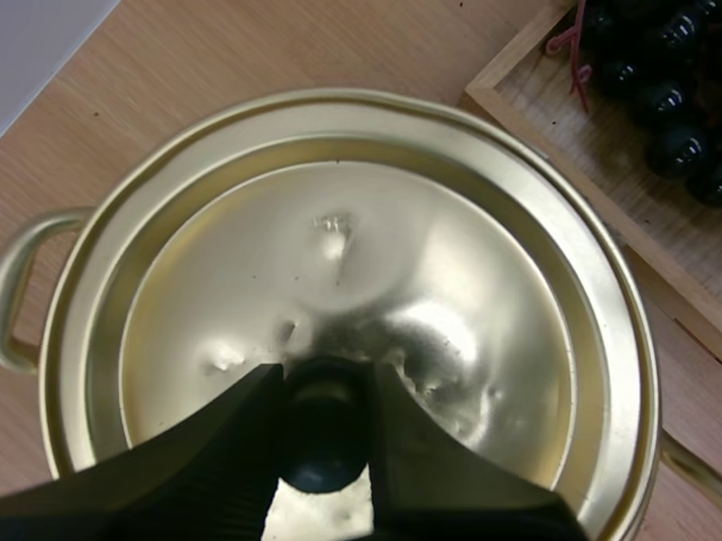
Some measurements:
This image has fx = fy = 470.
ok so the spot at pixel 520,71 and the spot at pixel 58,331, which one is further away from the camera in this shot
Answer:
spot at pixel 520,71
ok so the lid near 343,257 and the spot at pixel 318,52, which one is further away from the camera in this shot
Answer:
spot at pixel 318,52
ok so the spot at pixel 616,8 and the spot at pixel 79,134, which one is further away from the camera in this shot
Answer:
spot at pixel 79,134
